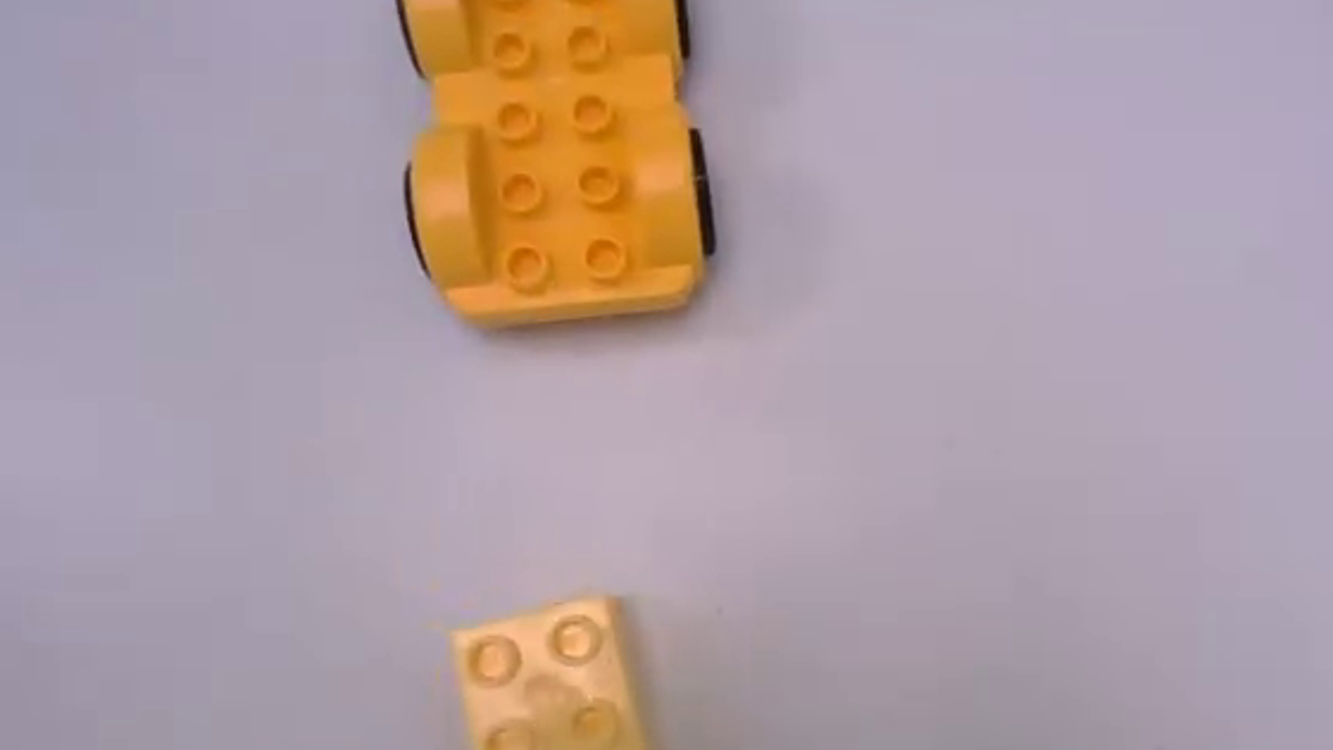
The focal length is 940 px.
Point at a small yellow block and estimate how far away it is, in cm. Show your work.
Location: (558, 732)
Endpoints: (473, 747), (635, 710)
Span in pixels = √((635 - 473)² + (747 - 710)²) = 166 px
Real span ≈ 3.1 cm
Depth = focal length · real span / span in pixels = 940 · 3.1 / 166 = 17.6 cm
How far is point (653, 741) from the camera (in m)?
0.19
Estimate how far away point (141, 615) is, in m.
0.20
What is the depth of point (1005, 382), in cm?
20.7
